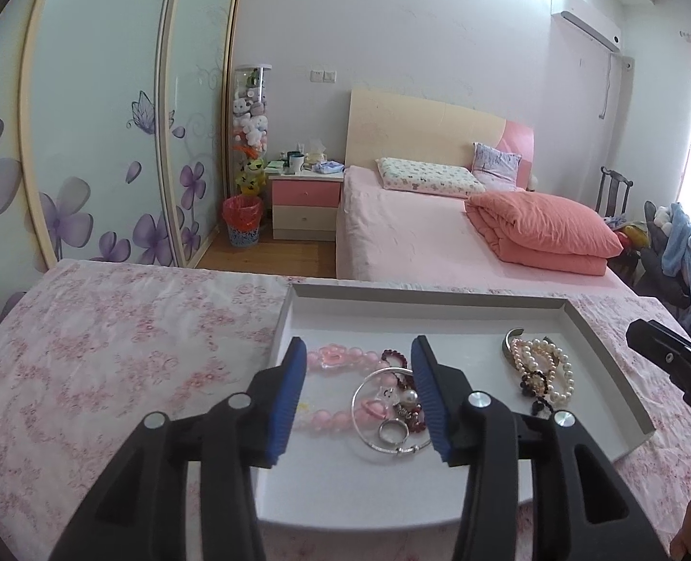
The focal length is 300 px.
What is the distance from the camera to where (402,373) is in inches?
8.68

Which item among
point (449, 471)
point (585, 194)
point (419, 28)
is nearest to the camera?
point (449, 471)

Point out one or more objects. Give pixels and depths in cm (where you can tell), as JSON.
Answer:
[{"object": "pink floral cloth", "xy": [120, 344], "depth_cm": 22.0}, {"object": "silver bangle", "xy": [363, 433]}, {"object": "pink bead bracelet", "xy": [341, 359]}, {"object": "white tray", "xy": [589, 410], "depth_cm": 18.8}, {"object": "small ring", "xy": [390, 433]}]

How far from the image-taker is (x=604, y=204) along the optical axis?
1.73 meters

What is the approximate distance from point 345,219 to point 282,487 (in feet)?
4.44

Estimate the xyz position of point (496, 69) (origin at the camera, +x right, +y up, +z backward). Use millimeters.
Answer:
(1107, 1571, -1571)

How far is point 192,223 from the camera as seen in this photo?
1535 mm

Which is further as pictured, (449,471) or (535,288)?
(535,288)

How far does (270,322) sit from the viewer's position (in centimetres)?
27.4

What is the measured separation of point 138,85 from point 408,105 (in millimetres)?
1643

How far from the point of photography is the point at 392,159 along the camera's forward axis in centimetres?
184.4

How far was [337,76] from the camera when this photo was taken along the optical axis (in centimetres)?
165.8

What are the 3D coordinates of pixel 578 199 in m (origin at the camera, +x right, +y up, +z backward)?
(2.254, 0.783, -2.143)

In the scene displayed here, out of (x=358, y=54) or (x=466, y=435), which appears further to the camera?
(x=358, y=54)

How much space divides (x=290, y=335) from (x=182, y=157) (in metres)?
1.48

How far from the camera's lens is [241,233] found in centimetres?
177.1

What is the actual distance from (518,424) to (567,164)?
2924 mm

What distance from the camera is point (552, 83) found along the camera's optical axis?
1.57m
